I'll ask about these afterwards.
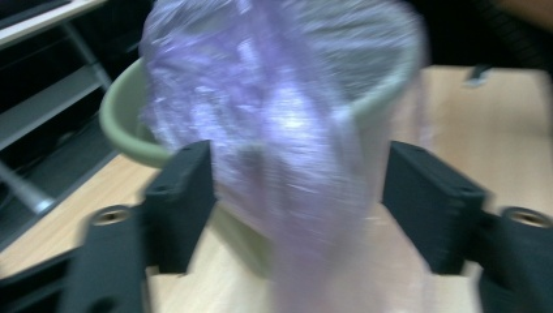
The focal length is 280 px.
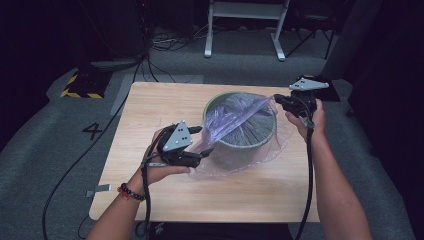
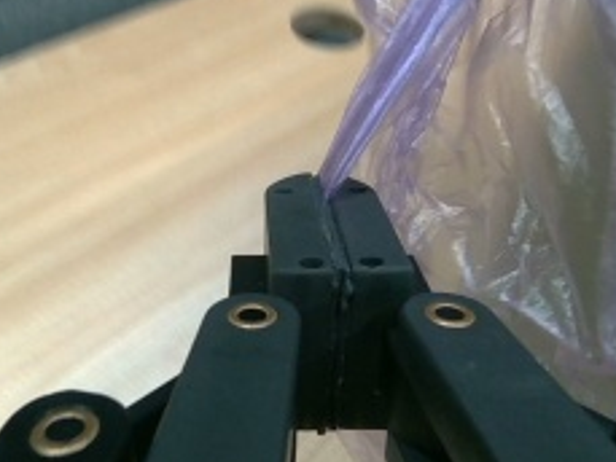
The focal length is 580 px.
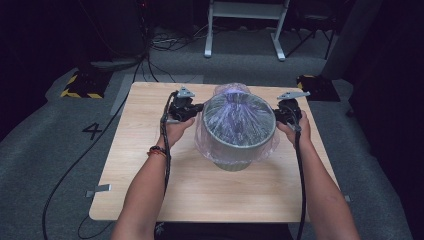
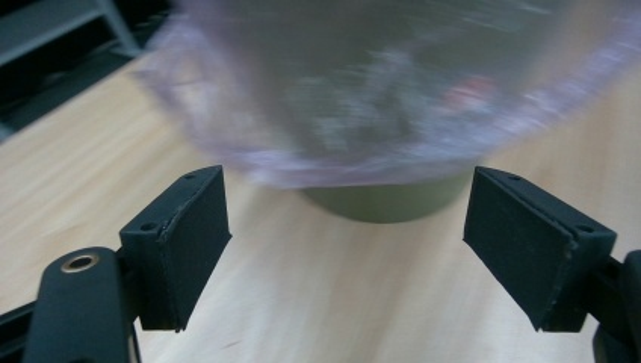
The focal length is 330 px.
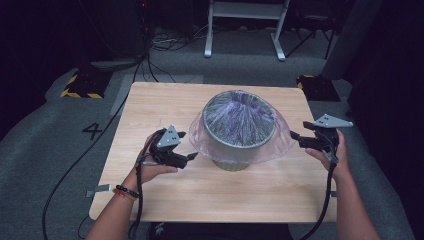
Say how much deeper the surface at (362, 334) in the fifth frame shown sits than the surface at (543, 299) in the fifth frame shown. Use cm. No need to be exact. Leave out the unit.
11
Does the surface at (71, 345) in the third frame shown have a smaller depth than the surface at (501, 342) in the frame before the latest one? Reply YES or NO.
NO
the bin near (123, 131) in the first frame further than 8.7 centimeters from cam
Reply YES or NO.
YES
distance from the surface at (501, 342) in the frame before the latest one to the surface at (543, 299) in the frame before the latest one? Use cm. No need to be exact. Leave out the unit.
13
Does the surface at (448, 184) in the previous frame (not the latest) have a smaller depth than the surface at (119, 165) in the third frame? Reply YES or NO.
YES
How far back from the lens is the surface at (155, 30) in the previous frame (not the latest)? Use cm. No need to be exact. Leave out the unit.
199
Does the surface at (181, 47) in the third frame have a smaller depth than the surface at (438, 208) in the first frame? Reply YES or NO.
NO
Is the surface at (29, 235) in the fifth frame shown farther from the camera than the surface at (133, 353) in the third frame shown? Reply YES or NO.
YES
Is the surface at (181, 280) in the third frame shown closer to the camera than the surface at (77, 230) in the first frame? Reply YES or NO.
YES
